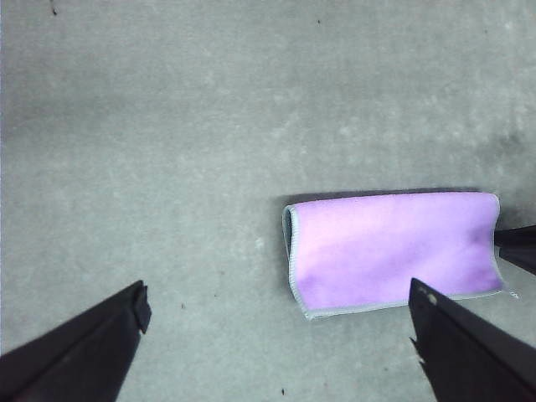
In this image, is the cloth narrower than 50 millimetres? (Y/N)
Answer:
N.
